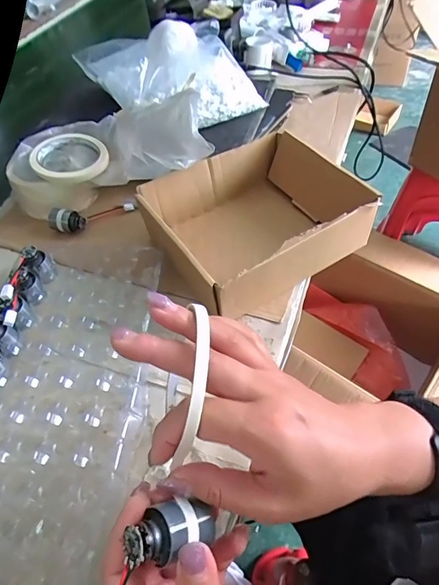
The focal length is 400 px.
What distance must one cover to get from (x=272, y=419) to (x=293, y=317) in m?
0.229

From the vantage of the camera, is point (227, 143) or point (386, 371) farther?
point (386, 371)

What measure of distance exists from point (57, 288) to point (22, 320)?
0.055 meters

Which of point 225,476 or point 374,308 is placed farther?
point 374,308

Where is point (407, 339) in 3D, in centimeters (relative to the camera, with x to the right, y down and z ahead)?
(51.5, 13.0, 108.7)

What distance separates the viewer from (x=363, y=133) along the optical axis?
5.894ft

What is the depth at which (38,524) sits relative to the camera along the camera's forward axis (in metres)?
0.309

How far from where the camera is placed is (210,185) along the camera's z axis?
506 millimetres

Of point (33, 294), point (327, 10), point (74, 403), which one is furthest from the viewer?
point (327, 10)

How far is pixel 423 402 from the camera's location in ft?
0.875

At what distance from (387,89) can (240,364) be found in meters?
2.302

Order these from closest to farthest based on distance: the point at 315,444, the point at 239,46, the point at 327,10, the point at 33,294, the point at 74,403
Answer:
the point at 315,444, the point at 74,403, the point at 33,294, the point at 239,46, the point at 327,10

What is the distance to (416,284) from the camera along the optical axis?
971 millimetres

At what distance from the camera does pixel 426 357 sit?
109.2cm

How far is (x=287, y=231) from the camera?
19.44 inches

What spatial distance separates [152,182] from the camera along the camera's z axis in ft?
1.517

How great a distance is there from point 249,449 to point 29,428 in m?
0.247

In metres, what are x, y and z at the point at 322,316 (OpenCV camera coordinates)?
(0.290, 0.067, 1.117)

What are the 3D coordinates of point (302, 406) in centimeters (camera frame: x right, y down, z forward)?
(4.5, 6.2, 21.4)

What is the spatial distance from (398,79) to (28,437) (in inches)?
95.79

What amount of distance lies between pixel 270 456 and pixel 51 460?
226 mm

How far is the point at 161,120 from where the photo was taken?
447 millimetres

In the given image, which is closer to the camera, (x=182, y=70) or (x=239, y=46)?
(x=182, y=70)
